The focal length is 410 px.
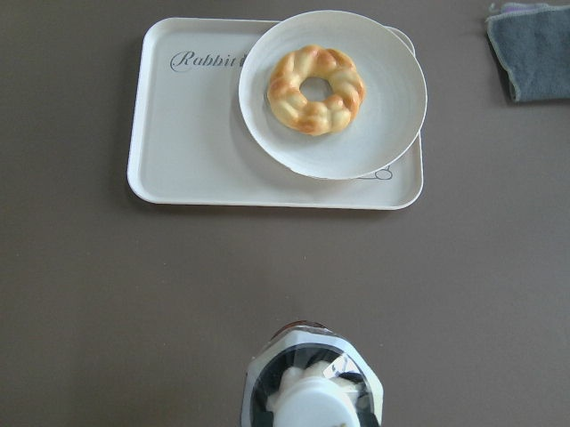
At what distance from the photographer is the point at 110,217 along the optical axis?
42.7 cm

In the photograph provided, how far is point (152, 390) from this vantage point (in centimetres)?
39.0

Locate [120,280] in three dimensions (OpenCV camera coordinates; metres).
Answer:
(-0.164, 0.065, 0.412)

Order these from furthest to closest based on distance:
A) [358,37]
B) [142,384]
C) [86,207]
1. [358,37]
2. [86,207]
3. [142,384]

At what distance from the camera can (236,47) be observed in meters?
0.479

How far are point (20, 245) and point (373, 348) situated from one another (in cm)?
36.8

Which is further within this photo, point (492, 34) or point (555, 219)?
point (492, 34)

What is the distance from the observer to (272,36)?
0.457 metres

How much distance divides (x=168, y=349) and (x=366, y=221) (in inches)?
9.28

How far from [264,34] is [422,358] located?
0.395 metres

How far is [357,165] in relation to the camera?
1.449ft

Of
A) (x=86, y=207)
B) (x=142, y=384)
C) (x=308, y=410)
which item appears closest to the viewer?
(x=308, y=410)

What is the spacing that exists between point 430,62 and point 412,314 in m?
0.292

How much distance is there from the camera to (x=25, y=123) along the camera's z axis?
447mm

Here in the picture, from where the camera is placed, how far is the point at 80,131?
1.469ft

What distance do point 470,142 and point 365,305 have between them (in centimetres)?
22.0

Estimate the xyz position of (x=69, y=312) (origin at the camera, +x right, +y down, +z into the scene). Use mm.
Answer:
(-211, 94, 403)

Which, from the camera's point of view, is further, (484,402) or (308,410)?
(484,402)

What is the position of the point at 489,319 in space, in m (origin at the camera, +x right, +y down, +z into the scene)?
(0.206, 0.105, 0.419)

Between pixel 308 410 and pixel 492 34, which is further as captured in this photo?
pixel 492 34

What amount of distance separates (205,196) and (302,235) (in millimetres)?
110

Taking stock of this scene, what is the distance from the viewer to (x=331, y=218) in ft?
1.433

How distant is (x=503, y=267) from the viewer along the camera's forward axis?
0.433 meters
